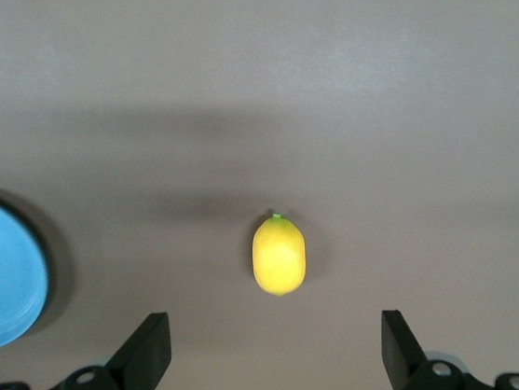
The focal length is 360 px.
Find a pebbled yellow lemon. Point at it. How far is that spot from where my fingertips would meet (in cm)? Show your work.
Where the fingertips would meet: pixel (276, 315), depth ≈ 16.4 cm
Pebbled yellow lemon: pixel (278, 243), depth ≈ 37.5 cm
Ahead = object depth - fingertip depth = 37.5 - 16.4 = 21.1 cm
Right of the fingertips ≈ -1.2 cm
Down from the fingertips ≈ 0.1 cm
Distance = √(ahead² + right² + down²) = √(21.1² + (-1.2)² + 0.1²) = 21.1 cm
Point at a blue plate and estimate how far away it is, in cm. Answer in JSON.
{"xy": [23, 271], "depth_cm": 40.9}
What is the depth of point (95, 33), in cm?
36.4
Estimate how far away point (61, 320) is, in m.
0.440
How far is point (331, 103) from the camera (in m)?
0.391
